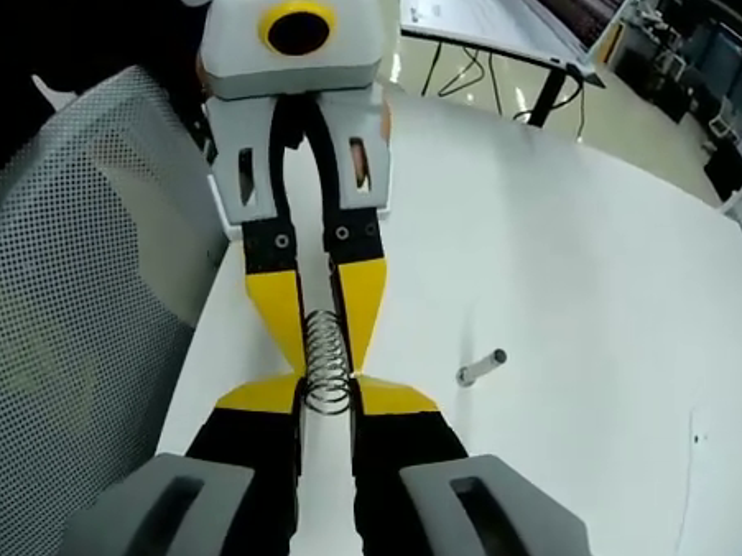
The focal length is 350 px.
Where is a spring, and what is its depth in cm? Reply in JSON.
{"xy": [328, 380], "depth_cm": 11.7}
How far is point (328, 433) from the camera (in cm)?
21.6
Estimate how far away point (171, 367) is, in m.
0.264
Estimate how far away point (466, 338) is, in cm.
26.4
